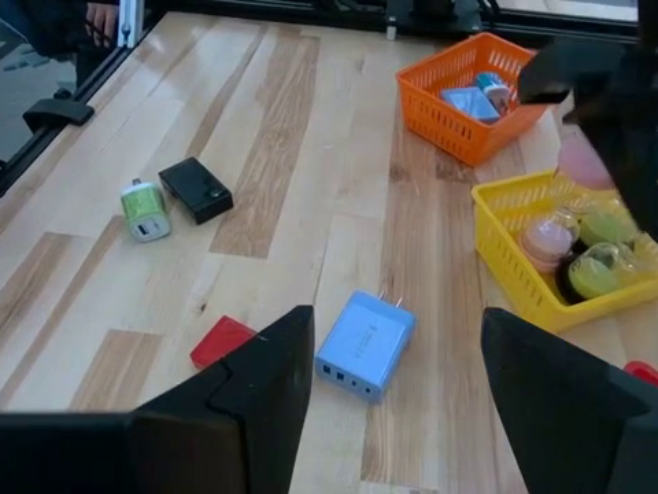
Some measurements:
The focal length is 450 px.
The surface at <240, 41> is at a depth of 22 in.
From the look of it, the surface at <507, 323> is 4 in from the camera.
Between the surface at <514, 187> and the surface at <542, 132>, the lens is nearest to the surface at <514, 187>.
In terms of distance to the camera, between the surface at <623, 372> and the surface at <47, 54> the larger belongs to the surface at <47, 54>.
In camera coordinates, the surface at <321, 390> has a depth of 11 in.
Taking depth into account, the surface at <507, 323> and the surface at <321, 390> are 8 in apart.
